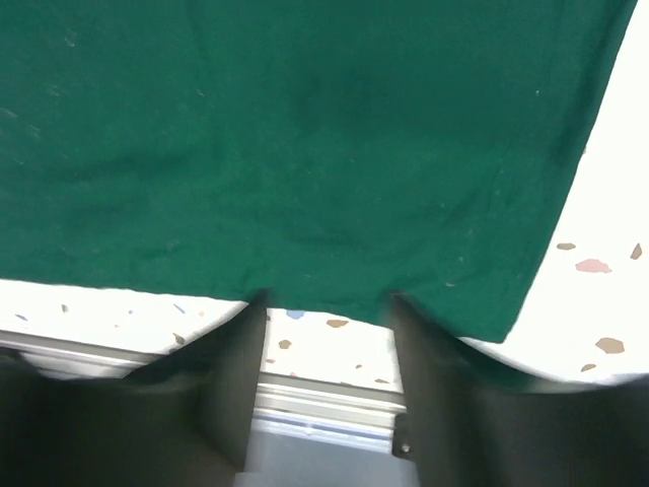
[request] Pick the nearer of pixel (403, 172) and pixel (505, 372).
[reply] pixel (505, 372)
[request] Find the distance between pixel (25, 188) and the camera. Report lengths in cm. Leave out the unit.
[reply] 27.1
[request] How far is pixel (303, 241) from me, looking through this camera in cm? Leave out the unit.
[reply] 25.2
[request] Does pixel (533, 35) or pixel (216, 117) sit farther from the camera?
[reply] pixel (216, 117)
